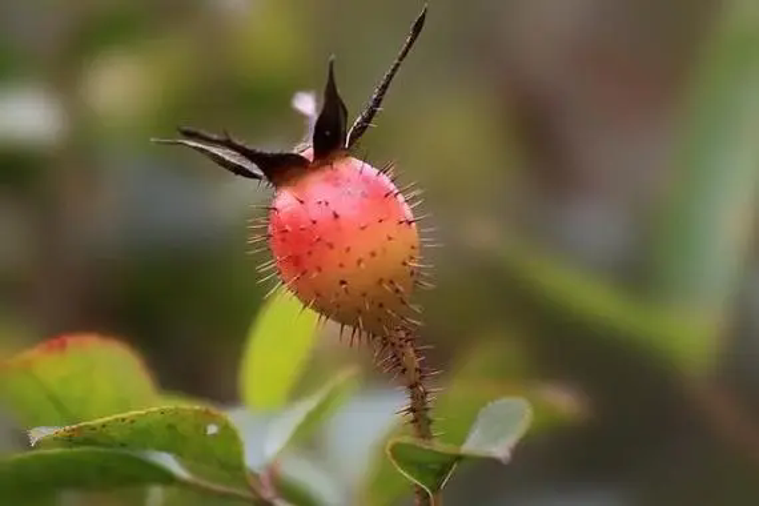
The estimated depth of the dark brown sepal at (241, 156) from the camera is 16.7 cm.
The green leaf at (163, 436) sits 17.7 cm from the camera.
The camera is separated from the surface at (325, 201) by 16.4 cm.
